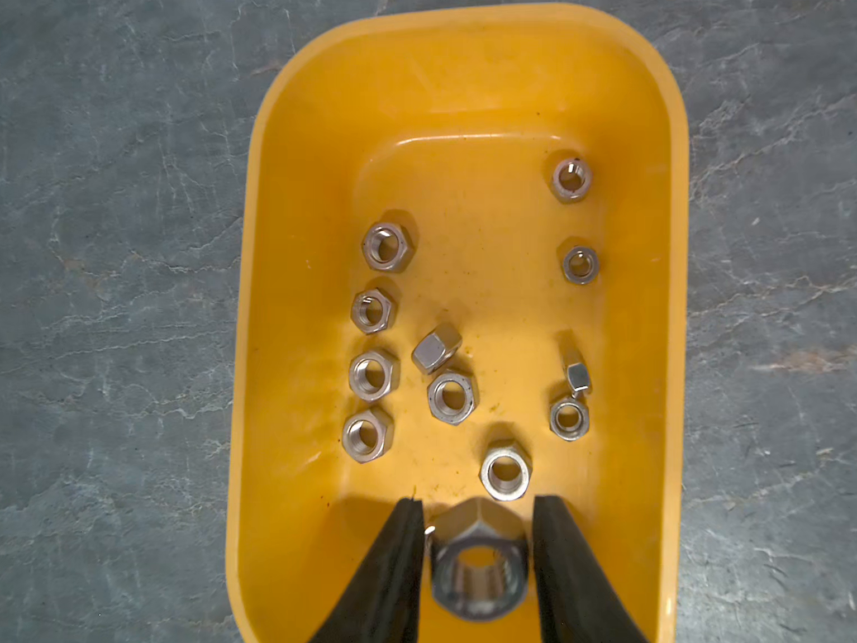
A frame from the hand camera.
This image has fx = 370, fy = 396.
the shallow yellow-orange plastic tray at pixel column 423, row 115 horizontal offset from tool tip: left 0.024 m
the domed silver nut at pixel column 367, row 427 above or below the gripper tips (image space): above
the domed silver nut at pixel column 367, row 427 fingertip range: 0.121 m
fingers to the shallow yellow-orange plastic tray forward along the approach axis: 0.150 m
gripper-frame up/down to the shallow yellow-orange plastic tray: up 0.084 m
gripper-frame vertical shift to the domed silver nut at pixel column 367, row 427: down 0.056 m
